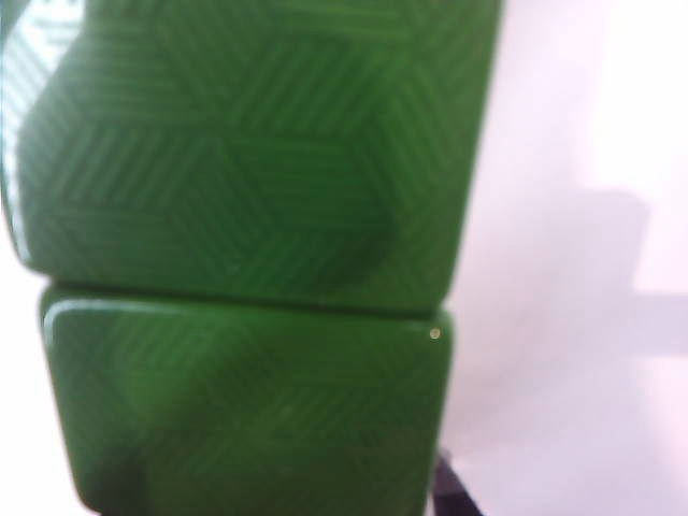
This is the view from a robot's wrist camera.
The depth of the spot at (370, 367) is 2.0 inches.
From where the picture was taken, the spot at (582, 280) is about 3.7 inches away.
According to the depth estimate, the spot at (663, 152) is 3.3 inches from the camera.
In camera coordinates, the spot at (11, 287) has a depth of 4.0 inches.
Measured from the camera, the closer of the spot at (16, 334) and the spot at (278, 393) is the spot at (278, 393).
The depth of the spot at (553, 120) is 3.3 inches.
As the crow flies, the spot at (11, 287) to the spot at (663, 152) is 5.0 inches.
